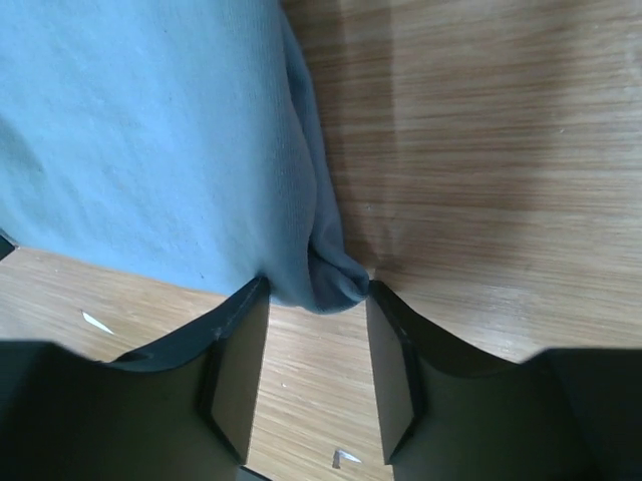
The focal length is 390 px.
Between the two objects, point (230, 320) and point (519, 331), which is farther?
point (519, 331)

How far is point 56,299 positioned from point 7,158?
0.186 m

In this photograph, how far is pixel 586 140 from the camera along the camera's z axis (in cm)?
9.3

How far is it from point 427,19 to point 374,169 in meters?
0.044

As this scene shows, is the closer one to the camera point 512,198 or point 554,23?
point 554,23

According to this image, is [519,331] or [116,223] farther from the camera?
[116,223]

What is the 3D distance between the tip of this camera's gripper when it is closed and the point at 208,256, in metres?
0.046

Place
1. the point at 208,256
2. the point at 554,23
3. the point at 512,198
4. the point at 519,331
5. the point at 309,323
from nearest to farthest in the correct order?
the point at 554,23, the point at 512,198, the point at 519,331, the point at 208,256, the point at 309,323

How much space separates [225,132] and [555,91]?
0.090m

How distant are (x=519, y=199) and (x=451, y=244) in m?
0.025

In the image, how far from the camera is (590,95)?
0.088 m

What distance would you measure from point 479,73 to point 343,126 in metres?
0.042

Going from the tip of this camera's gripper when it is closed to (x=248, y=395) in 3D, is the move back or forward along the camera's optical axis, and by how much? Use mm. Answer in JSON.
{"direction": "back", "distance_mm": 43}

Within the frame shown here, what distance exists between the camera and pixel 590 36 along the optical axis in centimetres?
8.3

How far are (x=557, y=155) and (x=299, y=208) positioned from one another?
0.071 metres

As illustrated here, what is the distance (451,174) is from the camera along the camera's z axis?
0.113m

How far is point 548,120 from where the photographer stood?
0.095 meters

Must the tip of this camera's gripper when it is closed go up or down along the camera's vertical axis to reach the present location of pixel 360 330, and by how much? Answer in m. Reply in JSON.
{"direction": "down", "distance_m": 0.021}

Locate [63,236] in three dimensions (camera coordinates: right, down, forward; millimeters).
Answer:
(-136, -2, 205)

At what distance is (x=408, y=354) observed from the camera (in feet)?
0.254

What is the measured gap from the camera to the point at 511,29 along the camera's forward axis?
8.9 centimetres

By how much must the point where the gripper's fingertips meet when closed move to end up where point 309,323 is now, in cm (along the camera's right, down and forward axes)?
(-0.3, 2.1, 3.5)

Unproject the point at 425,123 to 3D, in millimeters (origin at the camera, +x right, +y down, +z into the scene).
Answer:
(29, -32, 109)

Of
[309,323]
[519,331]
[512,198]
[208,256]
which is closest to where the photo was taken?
[512,198]

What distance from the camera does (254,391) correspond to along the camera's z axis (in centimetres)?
11.9

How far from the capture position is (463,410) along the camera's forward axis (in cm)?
5.3

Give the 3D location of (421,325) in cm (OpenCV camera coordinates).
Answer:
(2.4, 2.1, 9.5)
